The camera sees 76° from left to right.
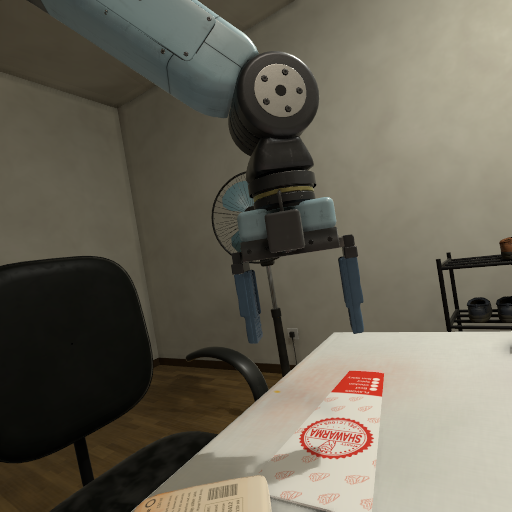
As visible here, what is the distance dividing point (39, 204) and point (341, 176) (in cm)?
220.2

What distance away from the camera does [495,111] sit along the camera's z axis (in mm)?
1655

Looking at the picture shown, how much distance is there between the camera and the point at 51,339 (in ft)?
2.548

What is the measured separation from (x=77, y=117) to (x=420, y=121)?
2.665 meters

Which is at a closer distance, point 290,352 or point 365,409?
point 365,409

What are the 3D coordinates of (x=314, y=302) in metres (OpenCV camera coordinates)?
(0.404, 0.321, 2.276)

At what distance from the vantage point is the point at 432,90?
5.868 ft

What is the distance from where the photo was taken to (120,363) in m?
0.887

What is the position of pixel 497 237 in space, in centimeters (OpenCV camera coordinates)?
(124.4, -9.5, 170.0)

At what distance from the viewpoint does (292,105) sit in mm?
302

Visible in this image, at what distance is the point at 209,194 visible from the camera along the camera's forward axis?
2.673 meters

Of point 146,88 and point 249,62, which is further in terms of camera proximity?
point 146,88

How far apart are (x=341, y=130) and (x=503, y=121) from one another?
0.824m

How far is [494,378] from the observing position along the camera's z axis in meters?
0.419

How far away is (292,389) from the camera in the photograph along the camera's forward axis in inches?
19.01

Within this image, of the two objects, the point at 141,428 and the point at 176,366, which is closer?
the point at 141,428

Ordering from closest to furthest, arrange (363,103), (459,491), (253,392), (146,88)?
(459,491) < (253,392) < (363,103) < (146,88)

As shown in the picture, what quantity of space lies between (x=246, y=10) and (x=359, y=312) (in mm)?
2491

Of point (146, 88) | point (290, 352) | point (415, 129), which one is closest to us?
point (415, 129)

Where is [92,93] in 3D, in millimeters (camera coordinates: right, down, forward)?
(-1408, -1399, 2840)

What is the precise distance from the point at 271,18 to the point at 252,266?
67.80 inches

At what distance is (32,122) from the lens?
250.6 centimetres

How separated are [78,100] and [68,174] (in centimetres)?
69.5
